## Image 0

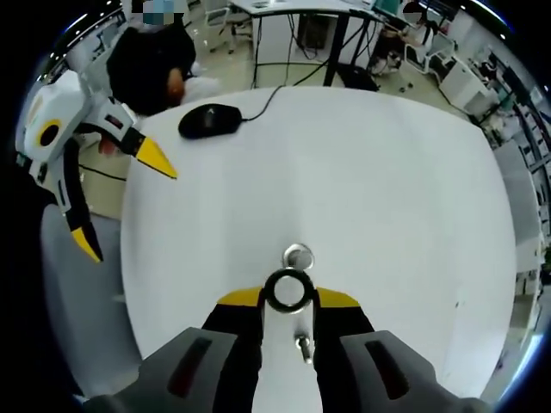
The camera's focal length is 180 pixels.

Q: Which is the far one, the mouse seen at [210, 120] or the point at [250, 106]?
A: the point at [250, 106]
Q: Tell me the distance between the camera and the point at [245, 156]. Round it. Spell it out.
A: ten inches
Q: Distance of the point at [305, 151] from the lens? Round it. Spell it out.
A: ten inches
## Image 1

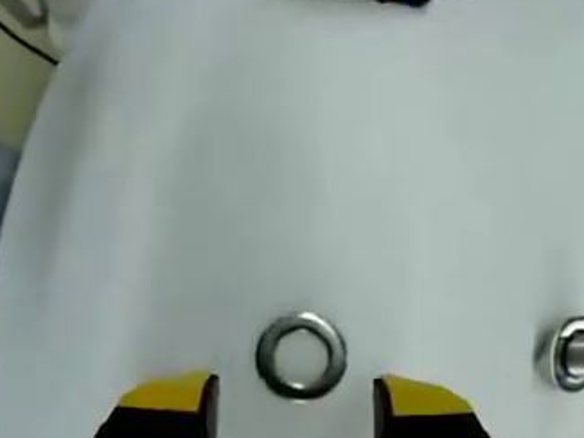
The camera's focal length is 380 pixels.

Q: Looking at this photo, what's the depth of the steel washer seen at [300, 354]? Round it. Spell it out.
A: six inches
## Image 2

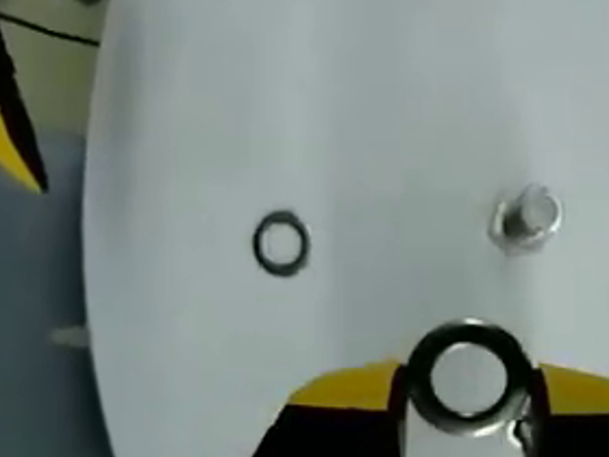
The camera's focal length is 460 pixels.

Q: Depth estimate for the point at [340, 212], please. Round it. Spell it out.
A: ten inches
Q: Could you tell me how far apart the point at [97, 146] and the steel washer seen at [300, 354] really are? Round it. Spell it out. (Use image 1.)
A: five inches
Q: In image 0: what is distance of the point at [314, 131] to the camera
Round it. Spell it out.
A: eleven inches
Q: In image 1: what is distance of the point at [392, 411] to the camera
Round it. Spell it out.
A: three inches
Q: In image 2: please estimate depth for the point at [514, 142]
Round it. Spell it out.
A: nine inches
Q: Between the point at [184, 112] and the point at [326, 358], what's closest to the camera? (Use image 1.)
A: the point at [326, 358]
